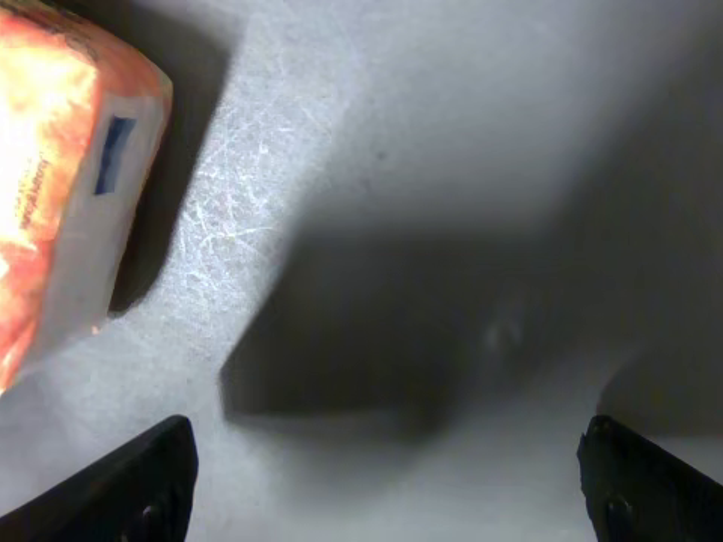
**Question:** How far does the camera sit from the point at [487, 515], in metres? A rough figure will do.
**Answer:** 0.11 metres

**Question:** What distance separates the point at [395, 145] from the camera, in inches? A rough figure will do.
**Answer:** 3 inches

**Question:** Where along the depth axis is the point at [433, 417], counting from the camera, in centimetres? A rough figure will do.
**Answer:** 10 centimetres

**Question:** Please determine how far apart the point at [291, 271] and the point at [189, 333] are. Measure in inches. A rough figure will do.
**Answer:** 1 inch

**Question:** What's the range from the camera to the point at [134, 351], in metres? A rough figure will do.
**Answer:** 0.10 metres

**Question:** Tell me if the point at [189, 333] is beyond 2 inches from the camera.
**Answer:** Yes

